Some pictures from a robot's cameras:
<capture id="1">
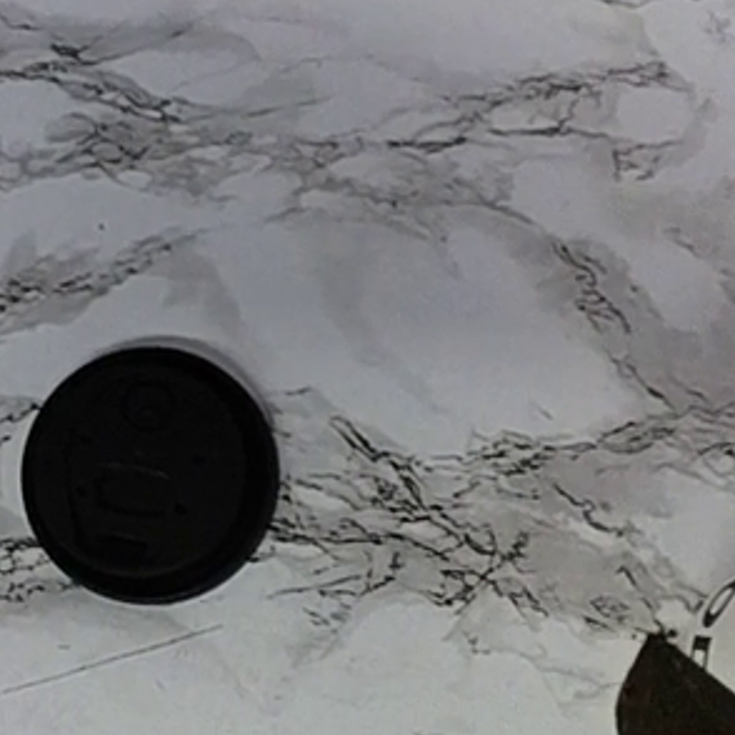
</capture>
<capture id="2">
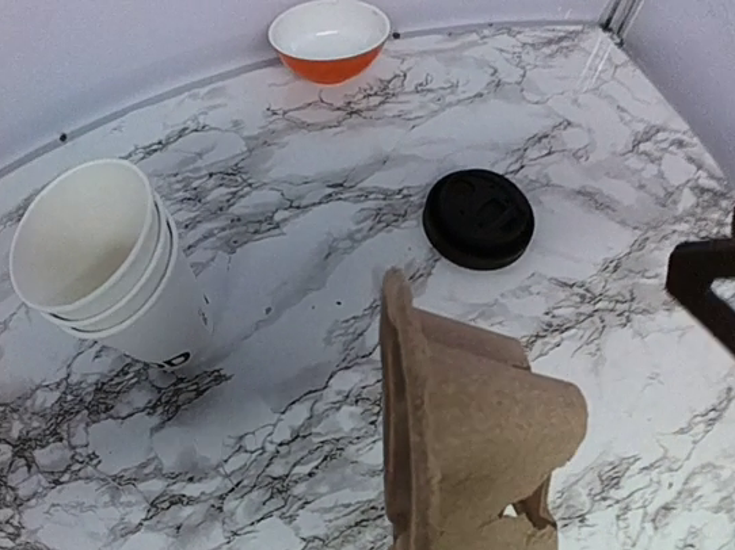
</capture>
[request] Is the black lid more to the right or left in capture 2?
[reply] right
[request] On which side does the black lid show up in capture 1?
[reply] left
